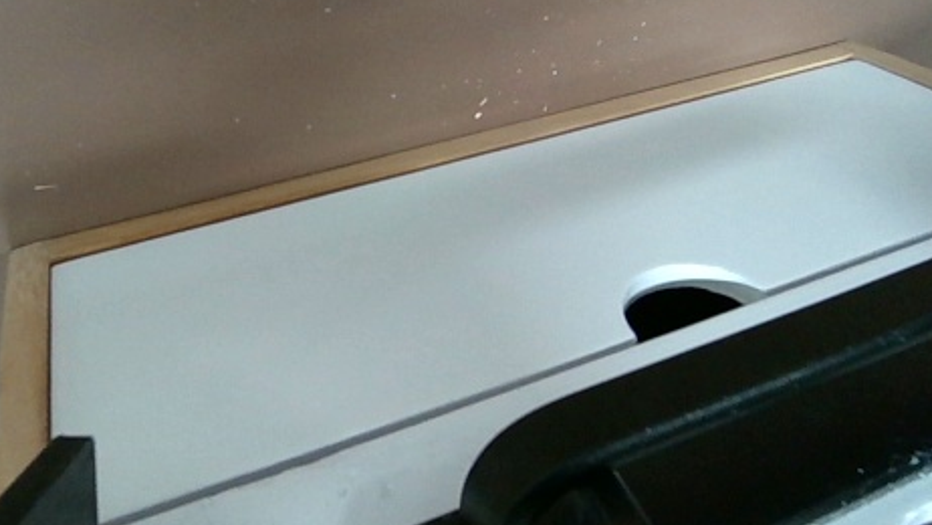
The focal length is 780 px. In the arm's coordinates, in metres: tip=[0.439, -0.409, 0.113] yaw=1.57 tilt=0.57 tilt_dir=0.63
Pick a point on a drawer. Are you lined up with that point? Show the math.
Drawer: at (392, 293)
Going straight down, the gripper lands at: (328, 456)
Offset right in the picture ≈ 0.041 m
Offset up in the picture ≈ -0.021 m (as if seen from straight overhead; perspective puts the point's pixel above the landing spot)
Picture right, in the arm's axes = (cos(yaw), sin(yaw)) = (cos(1.57), sin(1.57)) = (0.001, 1.000)
Picture up, in the arm's axes = (-sin(yaw), cos(yaw)) = (-1.000, 0.001)
Move = offset right × picture right + offset up × picture up = 0.041 × (0.001, 1.000) + (-0.021) × (-1.000, 0.001) = (0.021, 0.041) m
New position = tip + move = (0.439, -0.409) + (0.021, 0.041) = (0.460, -0.368) m
Distance to move = √(0.021² + 0.041²) = 0.046 m
Lined up (within 0.02 m)? 0.046 ≥ 0.02, so no
